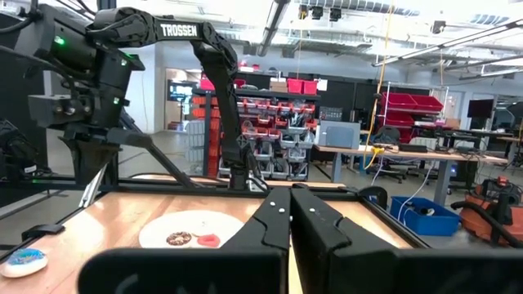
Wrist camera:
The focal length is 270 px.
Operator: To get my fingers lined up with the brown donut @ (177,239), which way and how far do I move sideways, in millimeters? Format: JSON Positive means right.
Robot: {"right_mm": -169}
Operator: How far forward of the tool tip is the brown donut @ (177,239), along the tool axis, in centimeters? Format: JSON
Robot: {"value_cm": 30.2}
